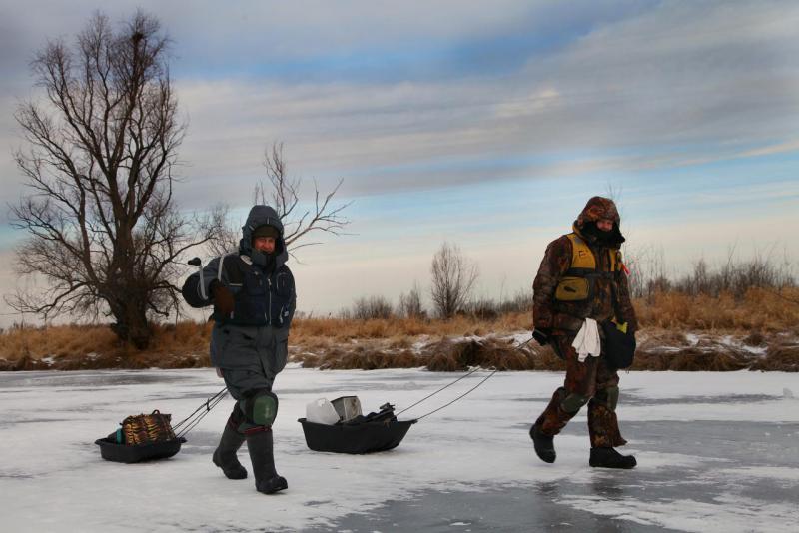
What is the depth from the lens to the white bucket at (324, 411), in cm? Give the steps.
Edge pixels: (305, 416), (339, 416)
True span parallel to the image plane ≈ 28.1 cm
Apparent span = 339 − 305 = 34 px
Focal length ≈ 890 px
Distance = focal length × true span ÷ apparent span = 890 × 28.1 ÷ 34 = 735.6 cm
